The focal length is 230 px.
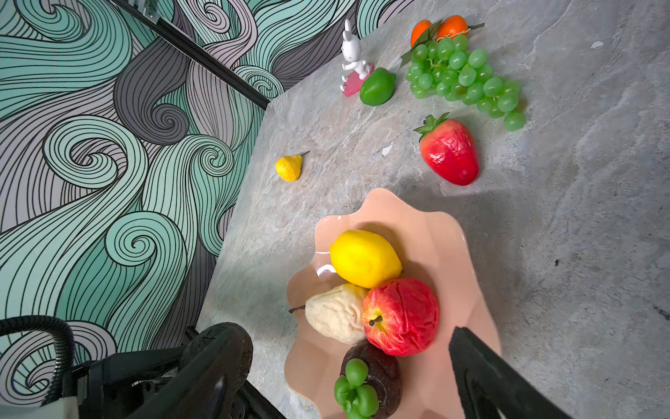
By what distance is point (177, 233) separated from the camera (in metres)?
0.681

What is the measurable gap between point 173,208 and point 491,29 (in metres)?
0.815

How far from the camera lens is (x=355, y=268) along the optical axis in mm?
260

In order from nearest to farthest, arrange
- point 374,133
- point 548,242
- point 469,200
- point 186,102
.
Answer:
point 548,242 < point 469,200 < point 374,133 < point 186,102

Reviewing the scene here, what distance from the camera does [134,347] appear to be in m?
0.606

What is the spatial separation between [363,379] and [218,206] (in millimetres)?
719

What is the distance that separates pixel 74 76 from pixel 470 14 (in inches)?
33.08

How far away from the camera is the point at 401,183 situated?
34.4 centimetres

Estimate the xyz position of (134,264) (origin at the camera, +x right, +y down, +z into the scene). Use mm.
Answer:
(-548, 141, 612)

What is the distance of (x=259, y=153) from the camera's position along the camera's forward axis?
2.458 ft

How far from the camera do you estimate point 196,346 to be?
0.205 metres

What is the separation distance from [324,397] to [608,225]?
31.0 centimetres

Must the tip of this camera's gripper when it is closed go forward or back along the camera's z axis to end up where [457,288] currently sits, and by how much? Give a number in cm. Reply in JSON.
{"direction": "forward", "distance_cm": 12.2}

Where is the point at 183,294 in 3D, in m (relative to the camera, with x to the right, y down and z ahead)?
(-0.472, 0.242, 0.685)

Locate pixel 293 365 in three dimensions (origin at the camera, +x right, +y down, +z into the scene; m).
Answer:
(-0.062, 0.181, 0.285)

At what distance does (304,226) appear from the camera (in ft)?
1.535

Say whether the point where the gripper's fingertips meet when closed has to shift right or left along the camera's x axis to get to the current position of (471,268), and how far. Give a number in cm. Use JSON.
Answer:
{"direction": "right", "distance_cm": 10.5}

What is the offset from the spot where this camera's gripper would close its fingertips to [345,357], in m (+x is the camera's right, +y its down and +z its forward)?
(0.002, 0.092, 0.143)

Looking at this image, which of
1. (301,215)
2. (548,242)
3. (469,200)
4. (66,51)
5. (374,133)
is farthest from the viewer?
(66,51)

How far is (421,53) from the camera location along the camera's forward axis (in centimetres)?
31.9

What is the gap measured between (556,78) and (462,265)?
0.724 feet

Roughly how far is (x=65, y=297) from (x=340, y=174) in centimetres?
67.2

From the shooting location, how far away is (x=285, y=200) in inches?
21.50

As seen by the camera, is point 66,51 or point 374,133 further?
point 66,51

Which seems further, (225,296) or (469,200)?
(225,296)

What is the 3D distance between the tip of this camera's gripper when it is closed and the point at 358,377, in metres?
0.142

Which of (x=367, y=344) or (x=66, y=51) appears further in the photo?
(x=66, y=51)
